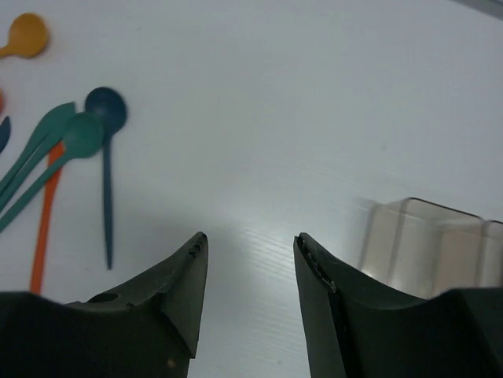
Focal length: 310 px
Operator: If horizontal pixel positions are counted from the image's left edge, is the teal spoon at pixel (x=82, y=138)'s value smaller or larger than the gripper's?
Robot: smaller
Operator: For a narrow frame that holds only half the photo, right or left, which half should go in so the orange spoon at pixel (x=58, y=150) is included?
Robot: left
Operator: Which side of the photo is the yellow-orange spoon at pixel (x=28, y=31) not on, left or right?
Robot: right
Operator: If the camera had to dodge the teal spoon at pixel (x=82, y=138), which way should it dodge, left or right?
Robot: right
